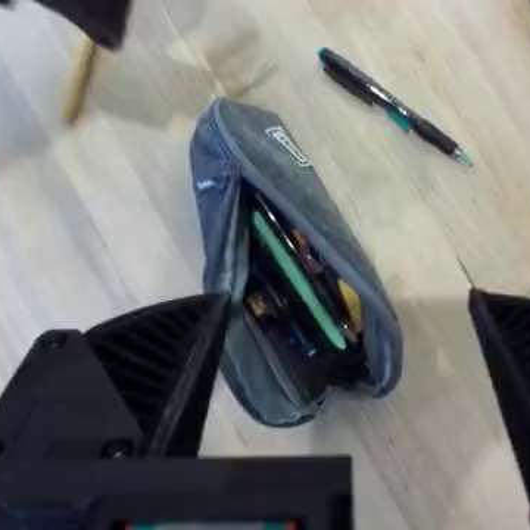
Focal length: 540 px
dist the bag at 251,162 to the pen at 358,83 ... 0.135m
farthest of the pen at 358,83 and the bag at 251,162 ... the pen
grip width for the bag at 251,162 ... 0.097m
longest side of the bag at 251,162 ... 0.214m
